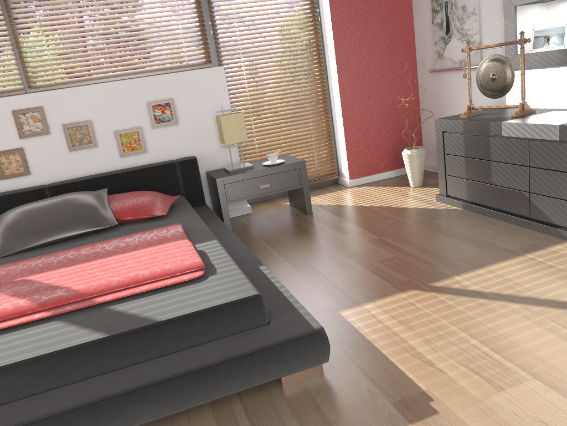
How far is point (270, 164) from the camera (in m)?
3.790
